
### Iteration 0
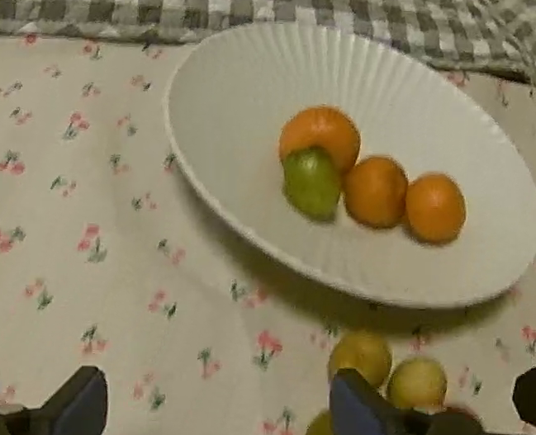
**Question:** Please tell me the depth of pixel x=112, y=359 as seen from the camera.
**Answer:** 0.238 m


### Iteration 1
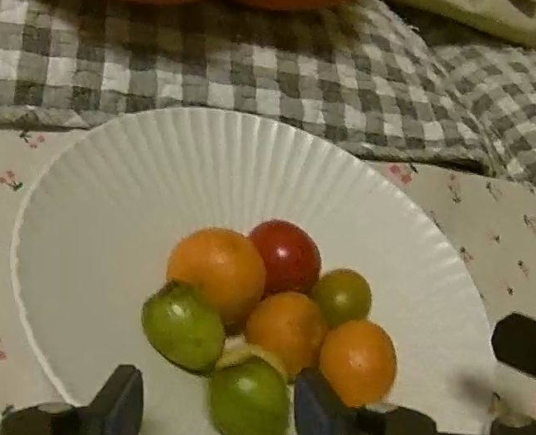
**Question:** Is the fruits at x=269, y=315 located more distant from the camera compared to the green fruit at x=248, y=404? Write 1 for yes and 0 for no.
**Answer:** 1

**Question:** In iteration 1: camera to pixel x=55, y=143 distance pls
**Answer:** 0.309 m

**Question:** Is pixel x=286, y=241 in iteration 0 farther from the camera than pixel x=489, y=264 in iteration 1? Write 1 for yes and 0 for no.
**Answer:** 0


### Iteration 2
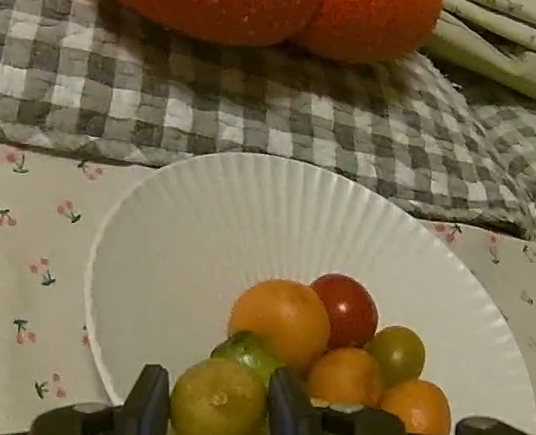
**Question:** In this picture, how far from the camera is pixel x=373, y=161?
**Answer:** 0.387 m

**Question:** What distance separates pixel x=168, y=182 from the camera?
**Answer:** 0.274 m

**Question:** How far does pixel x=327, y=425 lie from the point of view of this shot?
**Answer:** 0.113 m

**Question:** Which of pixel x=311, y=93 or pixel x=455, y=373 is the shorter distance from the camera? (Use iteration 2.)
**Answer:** pixel x=455, y=373

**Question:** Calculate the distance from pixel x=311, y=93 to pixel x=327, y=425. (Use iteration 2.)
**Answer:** 0.296 m

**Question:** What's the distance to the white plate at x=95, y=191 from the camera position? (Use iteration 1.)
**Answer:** 0.260 m

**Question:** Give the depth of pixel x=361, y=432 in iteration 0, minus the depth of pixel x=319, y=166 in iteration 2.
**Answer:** -0.249 m

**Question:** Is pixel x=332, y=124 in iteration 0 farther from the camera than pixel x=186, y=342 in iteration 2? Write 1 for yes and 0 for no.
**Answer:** 1

